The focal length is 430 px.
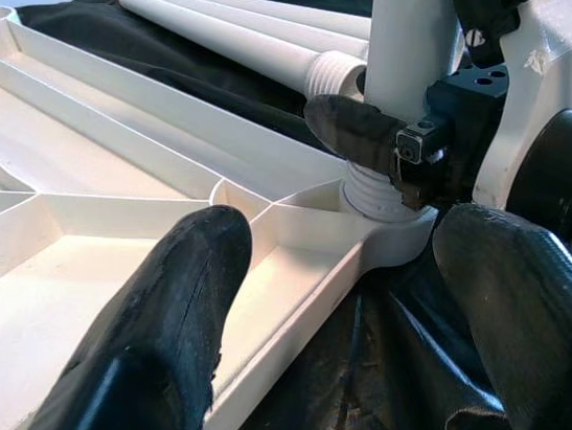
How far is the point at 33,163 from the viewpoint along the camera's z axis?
0.913 ft

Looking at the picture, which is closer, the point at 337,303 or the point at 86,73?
the point at 337,303

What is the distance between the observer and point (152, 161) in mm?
263

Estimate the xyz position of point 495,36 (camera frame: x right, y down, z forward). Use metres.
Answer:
(0.064, -0.055, 0.124)

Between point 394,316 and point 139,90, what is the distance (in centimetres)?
23.8

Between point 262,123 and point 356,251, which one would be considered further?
point 262,123

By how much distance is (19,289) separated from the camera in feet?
0.686

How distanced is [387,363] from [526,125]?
112mm

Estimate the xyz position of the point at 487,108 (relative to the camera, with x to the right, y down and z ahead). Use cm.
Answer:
(6.6, -3.5, 13.3)

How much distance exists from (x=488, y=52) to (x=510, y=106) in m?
0.020

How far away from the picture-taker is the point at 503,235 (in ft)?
0.235

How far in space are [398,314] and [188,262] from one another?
0.491ft

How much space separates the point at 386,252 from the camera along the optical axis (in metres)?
0.209

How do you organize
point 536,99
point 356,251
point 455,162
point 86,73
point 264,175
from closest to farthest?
1. point 536,99
2. point 455,162
3. point 356,251
4. point 264,175
5. point 86,73

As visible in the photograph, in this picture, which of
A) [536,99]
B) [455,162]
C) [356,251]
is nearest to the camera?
[536,99]

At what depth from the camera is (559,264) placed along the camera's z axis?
0.209 ft

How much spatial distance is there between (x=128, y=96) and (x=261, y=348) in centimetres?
23.9

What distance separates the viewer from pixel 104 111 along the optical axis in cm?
32.2

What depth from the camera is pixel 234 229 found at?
0.301 ft

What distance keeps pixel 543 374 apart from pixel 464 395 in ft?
0.401

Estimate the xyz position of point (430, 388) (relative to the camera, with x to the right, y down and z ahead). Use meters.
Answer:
(0.059, 0.071, 0.173)

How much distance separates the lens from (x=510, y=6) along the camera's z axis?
11.4 centimetres
